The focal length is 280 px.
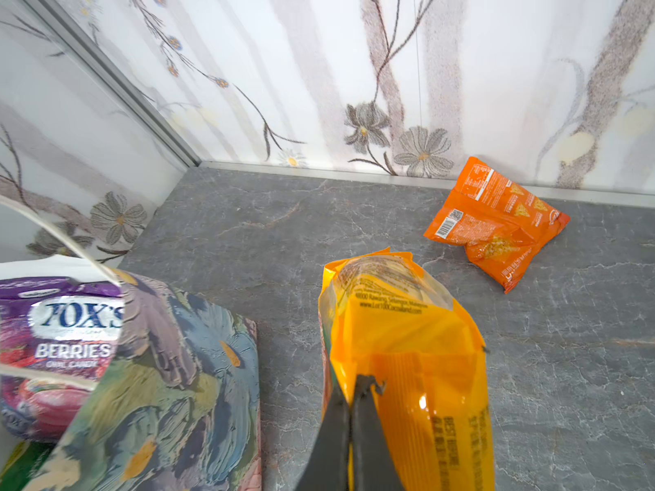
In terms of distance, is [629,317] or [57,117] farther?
[57,117]

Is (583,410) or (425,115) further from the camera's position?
(425,115)

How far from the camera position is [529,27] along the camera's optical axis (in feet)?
0.894

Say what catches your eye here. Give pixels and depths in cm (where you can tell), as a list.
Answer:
- grey table [245,221]: 56.3 cm
- yellow gummy packet [411,339]

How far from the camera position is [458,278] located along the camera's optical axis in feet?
1.213

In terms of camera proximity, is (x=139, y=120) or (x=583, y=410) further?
(x=139, y=120)

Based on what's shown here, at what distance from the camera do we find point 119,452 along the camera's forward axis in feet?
0.551

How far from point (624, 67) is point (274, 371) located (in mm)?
528

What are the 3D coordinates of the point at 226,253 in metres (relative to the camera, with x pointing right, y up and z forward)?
(-0.188, -0.012, 0.538)

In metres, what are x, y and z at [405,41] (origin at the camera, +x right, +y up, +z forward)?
(0.098, 0.237, 0.332)

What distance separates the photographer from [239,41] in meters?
0.421

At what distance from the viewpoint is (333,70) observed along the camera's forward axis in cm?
40.2

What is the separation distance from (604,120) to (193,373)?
50.6cm

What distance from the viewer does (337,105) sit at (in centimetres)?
44.8

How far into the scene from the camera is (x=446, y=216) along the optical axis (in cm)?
38.3

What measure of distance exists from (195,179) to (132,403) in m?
0.608

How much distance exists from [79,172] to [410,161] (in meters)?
0.627

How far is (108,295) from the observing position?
0.259 meters
